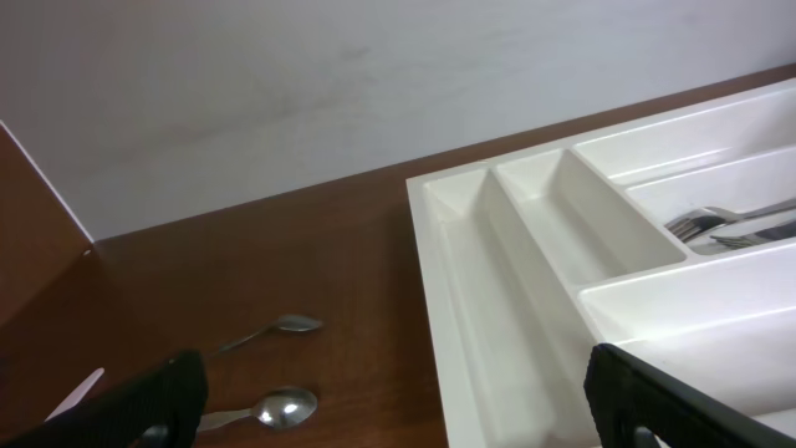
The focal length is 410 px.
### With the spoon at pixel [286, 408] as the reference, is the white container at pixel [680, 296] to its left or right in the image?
Right

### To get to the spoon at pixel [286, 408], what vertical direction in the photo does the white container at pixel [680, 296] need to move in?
Down

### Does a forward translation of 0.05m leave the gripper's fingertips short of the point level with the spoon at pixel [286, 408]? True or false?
True

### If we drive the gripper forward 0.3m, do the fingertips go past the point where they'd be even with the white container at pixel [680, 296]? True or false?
True

